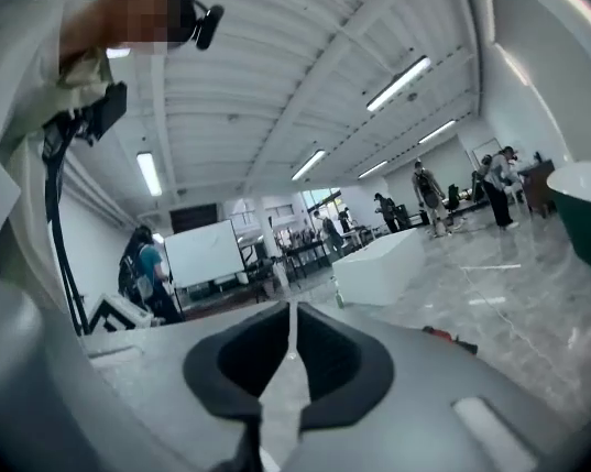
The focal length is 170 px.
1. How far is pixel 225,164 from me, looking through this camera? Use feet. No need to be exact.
10
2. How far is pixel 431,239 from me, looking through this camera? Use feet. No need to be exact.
11
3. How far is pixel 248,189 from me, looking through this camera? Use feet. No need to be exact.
13
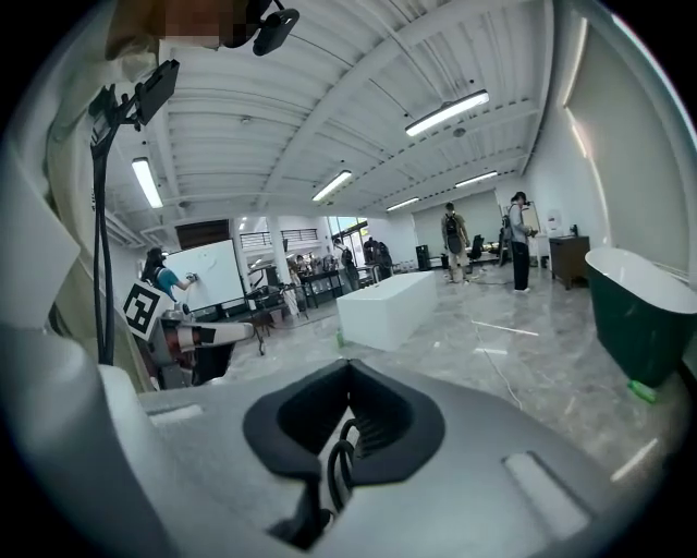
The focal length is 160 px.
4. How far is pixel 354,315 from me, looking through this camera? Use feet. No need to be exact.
6
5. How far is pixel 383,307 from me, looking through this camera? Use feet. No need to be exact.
5
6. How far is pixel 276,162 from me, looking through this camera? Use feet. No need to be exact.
8
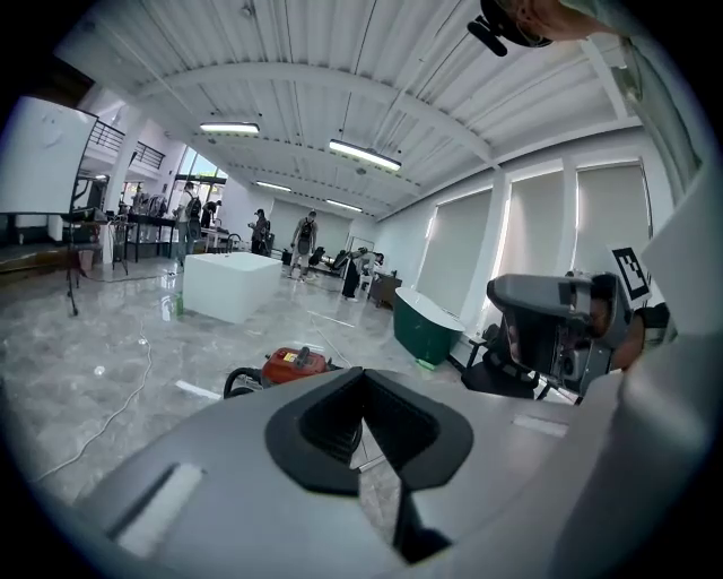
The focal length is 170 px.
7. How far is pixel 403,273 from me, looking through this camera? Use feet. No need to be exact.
13
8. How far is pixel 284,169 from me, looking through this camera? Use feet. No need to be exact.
13
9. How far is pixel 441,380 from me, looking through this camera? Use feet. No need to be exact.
5
